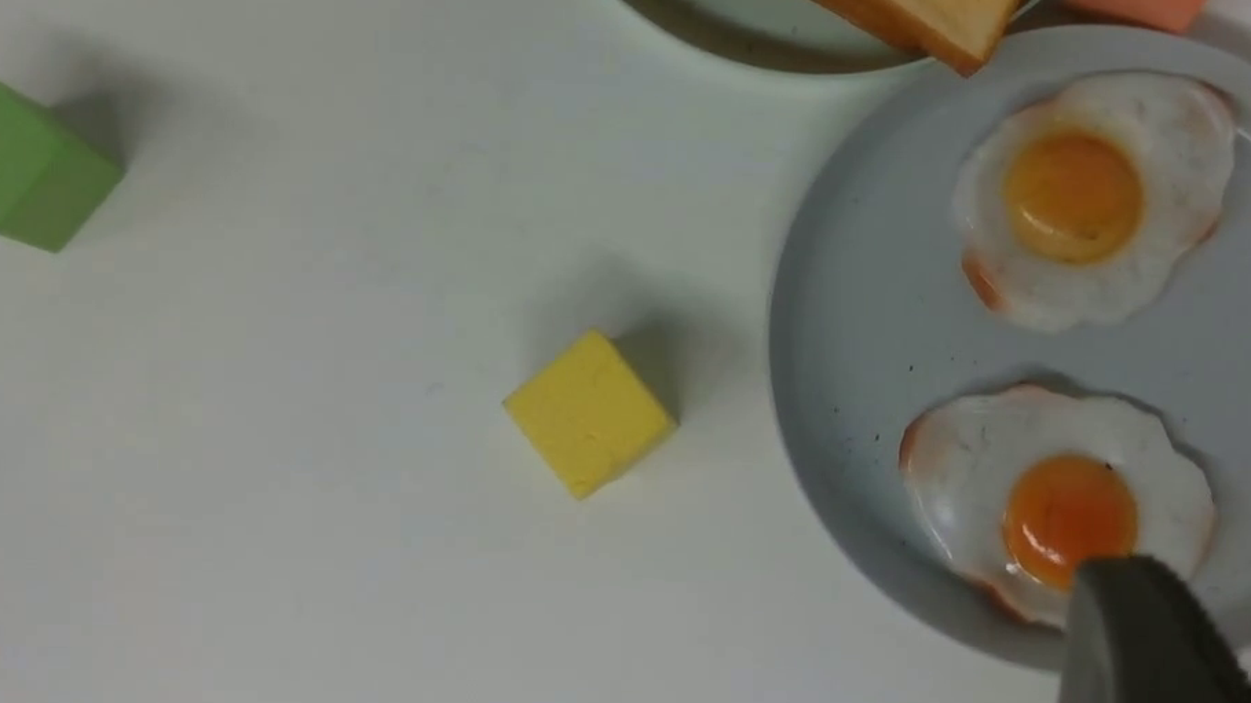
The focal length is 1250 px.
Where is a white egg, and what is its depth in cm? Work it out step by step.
Position in the image: (1093, 178)
Edges: (956, 218), (1226, 183)
Apparent size = √((1226 - 956)² + (218 - 183)²) = 272 px
Physical size ≈ 7.9 cm
Depth = focal length · physical size / apparent size = 1250 · 7.9 / 272 = 36.3 cm
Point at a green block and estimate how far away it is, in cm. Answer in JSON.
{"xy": [4, 160], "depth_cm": 36.2}
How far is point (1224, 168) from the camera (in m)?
0.371
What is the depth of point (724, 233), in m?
0.389
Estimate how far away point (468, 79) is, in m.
0.399
